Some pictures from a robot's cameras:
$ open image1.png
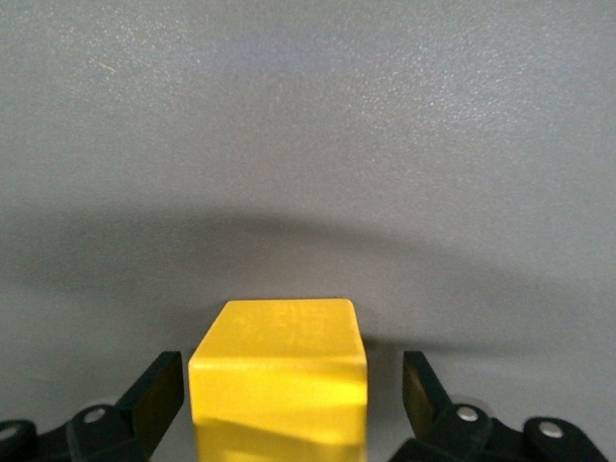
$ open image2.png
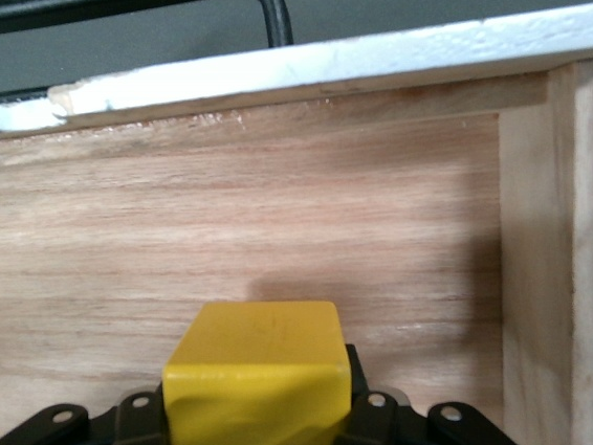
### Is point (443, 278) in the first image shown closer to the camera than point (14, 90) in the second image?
Yes.

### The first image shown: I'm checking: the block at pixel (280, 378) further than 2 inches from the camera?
Yes.

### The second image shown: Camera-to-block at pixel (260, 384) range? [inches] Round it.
4 inches.

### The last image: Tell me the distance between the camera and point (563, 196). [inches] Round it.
5 inches.

